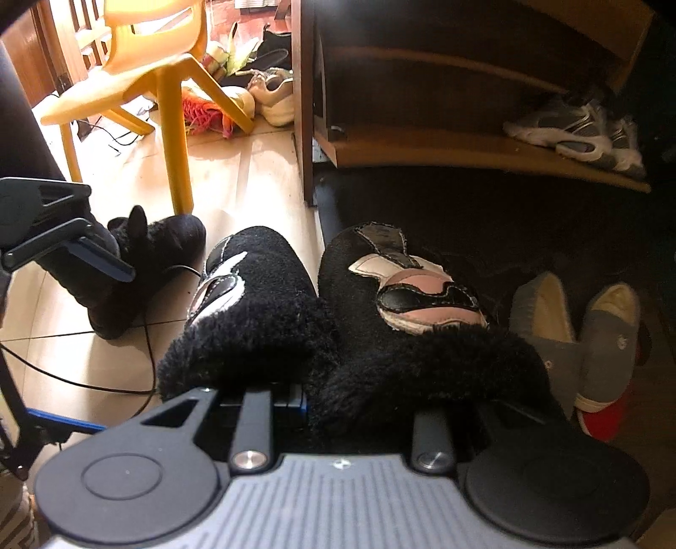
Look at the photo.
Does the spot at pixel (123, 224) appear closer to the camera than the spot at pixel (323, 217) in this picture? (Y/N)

Y.

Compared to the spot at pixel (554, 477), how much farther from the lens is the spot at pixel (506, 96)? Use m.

Roughly 0.364 meters.

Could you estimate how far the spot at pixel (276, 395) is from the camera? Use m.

Roughly 0.085 meters.

